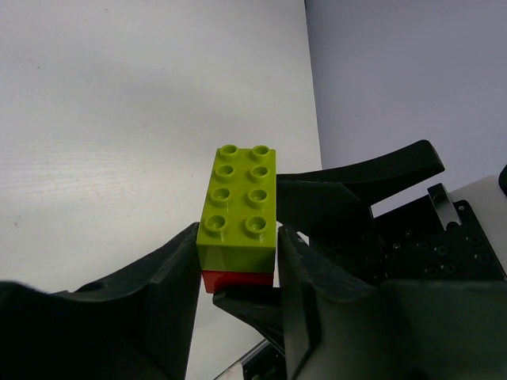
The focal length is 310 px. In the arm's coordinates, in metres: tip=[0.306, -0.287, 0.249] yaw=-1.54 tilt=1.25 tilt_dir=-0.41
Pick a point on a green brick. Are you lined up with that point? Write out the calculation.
Green brick: at (236, 235)
Where the gripper would land if lowered vertically: (52, 234)
Gap right in the image ~ -0.021 m, ignoring height (the point only appears right of the landing spot because of the viewpoint)
Gap up in the image ~ -0.003 m
Image right, in the arm's axes = (cos(yaw), sin(yaw)) = (cos(-1.54), sin(-1.54)) = (0.031, -1.000)
Image up, in the arm's axes = (-sin(yaw), cos(yaw)) = (1.000, 0.031)
Move = gap right * image right + gap up * image up = -0.021 * (0.031, -1.000) + (-0.003) * (1.000, 0.031) = (-0.004, 0.021) m
New position = tip + move = (0.306, -0.287) + (-0.004, 0.021) = (0.302, -0.266) m
Length of the move = sqrt((-0.004)**2 + 0.021**2) = 0.021 m
Lined up (within 0.02 m)? 0.021 >= 0.02, so no
